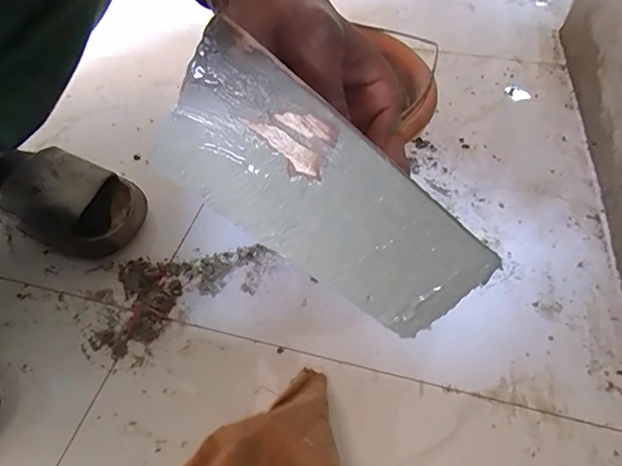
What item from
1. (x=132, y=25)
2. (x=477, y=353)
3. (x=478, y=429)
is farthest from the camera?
(x=132, y=25)

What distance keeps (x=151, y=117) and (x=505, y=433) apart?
0.63 metres

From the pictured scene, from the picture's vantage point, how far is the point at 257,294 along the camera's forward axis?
0.50 metres

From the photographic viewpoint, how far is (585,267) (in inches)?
20.91

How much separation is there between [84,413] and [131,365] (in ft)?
0.18

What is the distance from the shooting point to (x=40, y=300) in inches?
19.85

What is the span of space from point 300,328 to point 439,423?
15.7cm

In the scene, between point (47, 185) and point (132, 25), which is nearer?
point (47, 185)

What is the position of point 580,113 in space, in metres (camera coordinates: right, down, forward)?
(0.423, -0.188, 0.721)

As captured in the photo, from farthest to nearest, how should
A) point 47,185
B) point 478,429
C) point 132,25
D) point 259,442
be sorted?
point 132,25, point 47,185, point 478,429, point 259,442

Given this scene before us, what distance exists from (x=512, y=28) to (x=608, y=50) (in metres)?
0.30

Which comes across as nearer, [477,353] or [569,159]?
[477,353]

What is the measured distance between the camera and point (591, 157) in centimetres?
65.0

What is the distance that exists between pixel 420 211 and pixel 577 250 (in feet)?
1.47

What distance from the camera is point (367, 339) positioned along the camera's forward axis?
0.47 m

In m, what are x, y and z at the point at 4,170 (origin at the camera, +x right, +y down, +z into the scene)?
(-0.351, -0.072, 0.517)

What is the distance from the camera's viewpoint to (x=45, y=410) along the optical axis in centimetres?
42.8

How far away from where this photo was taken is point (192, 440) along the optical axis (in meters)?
0.41

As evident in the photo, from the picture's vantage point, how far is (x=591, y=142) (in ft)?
2.16

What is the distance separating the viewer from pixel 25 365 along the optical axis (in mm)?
453

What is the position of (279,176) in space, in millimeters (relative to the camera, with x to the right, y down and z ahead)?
(-14, -26, 203)

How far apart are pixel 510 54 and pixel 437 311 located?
0.81 m
